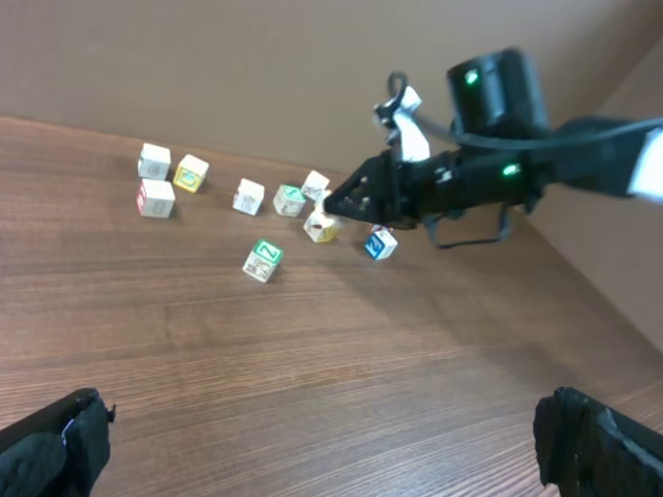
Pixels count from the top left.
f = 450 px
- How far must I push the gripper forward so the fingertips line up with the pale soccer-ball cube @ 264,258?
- Close to 0.361 metres.
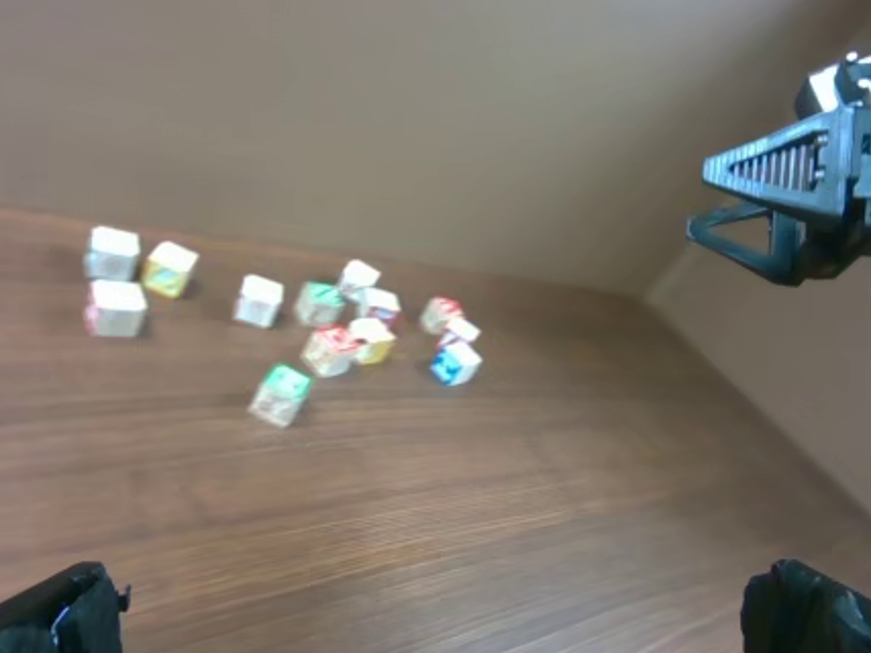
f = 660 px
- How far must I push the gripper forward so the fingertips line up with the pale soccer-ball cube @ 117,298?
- Close to 0.367 metres.
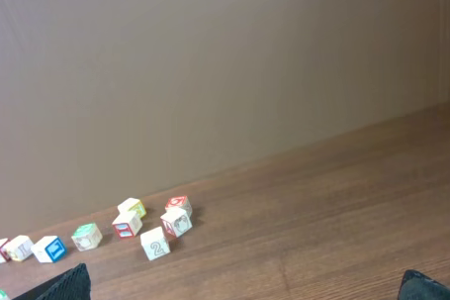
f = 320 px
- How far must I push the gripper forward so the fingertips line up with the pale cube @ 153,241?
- Close to 0.279 metres.
